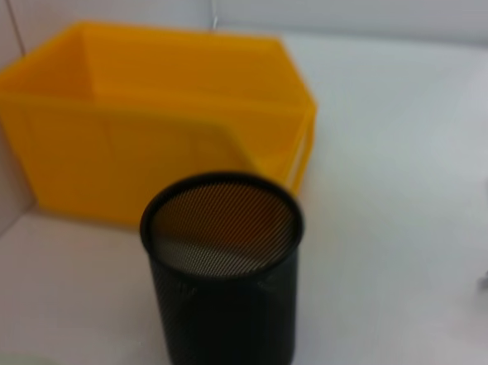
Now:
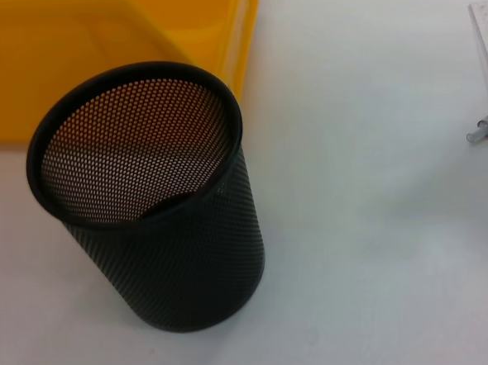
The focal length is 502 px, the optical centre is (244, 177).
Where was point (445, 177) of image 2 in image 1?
[456, 312]
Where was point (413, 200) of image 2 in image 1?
[428, 326]
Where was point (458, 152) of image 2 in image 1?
[469, 293]
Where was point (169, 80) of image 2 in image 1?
[248, 188]
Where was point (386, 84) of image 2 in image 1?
[412, 228]
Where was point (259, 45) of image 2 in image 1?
[308, 179]
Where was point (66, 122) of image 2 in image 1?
[170, 202]
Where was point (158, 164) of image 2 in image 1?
[220, 254]
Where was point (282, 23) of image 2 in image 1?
[329, 166]
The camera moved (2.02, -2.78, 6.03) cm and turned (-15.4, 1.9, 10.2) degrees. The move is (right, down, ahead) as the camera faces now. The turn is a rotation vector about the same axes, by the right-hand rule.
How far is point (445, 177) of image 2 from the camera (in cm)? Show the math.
Same point in image 1: (456, 312)
Lens distortion: small
Corrected for the turn = (456, 312) rotated by (15.4, -1.9, -10.2) degrees = (440, 137)
Shift in y = 137 - 177 = -40 px
Pixels from centre = 137 - 177 = -40 px
Depth = (focal length * move down - pixels from centre * move ahead) / shift = (502 * (-2.78) - (-40) * 6.03) / (-40) = (-1395.56 - (-241.2)) / (-40) = -1154.36 / (-40) = 28.9 cm
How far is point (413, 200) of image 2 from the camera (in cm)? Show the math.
Same point in image 1: (428, 326)
Lens distortion: small
Corrected for the turn = (428, 326) rotated by (15.4, -1.9, -10.2) degrees = (414, 155)
Shift in y = 155 - 200 = -45 px
Pixels from centre = 155 - 177 = -22 px
Depth = (focal length * move down - pixels from centre * move ahead) / shift = (502 * (-2.78) - (-22) * 6.03) / (-45) = (-1395.56 - (-132.66)) / (-45) = -1262.9 / (-45) = 28.1 cm
